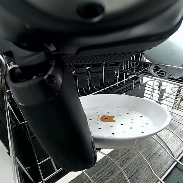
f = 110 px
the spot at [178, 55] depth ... 11.1 inches
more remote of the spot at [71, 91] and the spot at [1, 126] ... the spot at [1, 126]
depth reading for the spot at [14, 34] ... 1.7 inches
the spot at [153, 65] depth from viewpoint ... 14.0 inches
